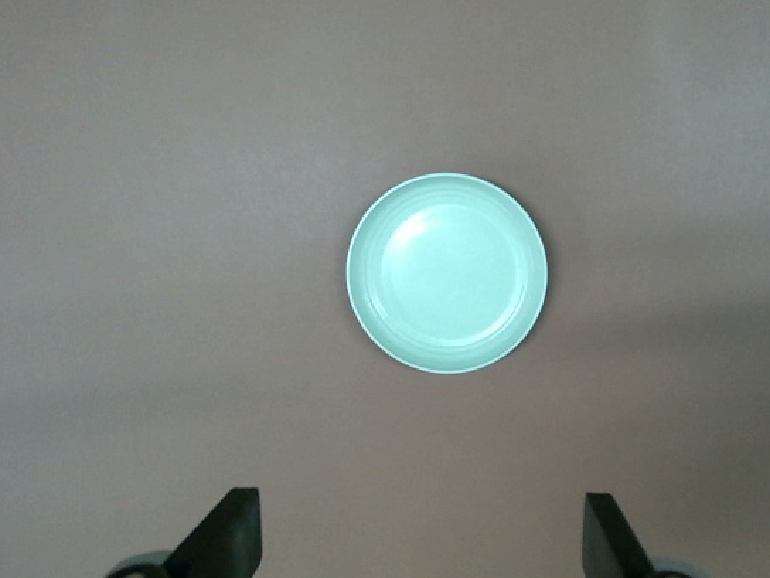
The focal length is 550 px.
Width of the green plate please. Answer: The estimated width of the green plate is 20.1 centimeters.
